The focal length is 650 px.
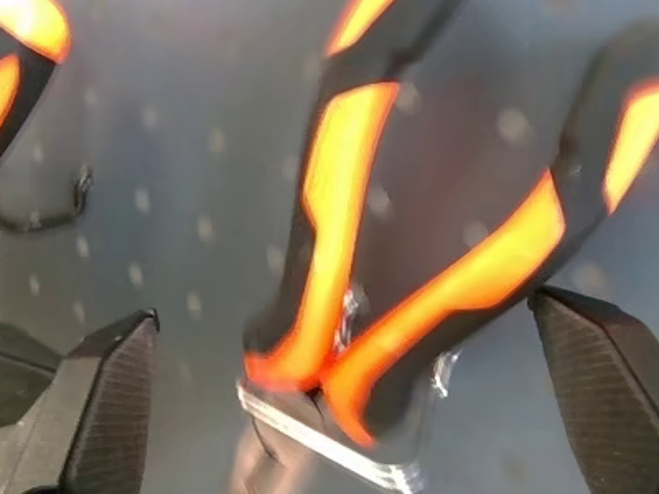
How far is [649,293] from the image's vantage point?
0.13 m

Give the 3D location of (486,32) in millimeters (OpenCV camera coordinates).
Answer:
(32, -43, 134)

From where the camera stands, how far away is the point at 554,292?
0.420 feet

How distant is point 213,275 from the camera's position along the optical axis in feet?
0.60

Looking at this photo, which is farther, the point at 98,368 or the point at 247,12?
the point at 247,12

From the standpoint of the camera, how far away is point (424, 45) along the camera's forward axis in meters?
0.12

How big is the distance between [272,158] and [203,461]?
10.4cm

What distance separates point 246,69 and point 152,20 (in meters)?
0.03

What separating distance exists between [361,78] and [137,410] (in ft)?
0.24

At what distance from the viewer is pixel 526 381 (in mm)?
147

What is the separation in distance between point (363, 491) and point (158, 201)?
0.330 feet

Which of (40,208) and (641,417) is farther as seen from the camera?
(40,208)

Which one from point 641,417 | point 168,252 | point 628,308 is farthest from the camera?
point 168,252

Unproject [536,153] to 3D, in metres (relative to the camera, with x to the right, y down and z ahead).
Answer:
(0.042, -0.019, 0.134)

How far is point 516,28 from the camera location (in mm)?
131

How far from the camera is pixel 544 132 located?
132 millimetres

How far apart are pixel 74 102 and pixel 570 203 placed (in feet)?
0.48

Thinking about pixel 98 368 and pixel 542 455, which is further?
pixel 542 455

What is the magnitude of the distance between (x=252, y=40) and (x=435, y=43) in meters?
0.05

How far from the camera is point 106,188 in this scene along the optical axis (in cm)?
19.5

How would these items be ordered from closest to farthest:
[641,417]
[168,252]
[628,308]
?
[641,417] < [628,308] < [168,252]

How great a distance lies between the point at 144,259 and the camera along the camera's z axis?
19.6 cm

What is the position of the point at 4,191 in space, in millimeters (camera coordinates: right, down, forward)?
(-114, -19, 224)
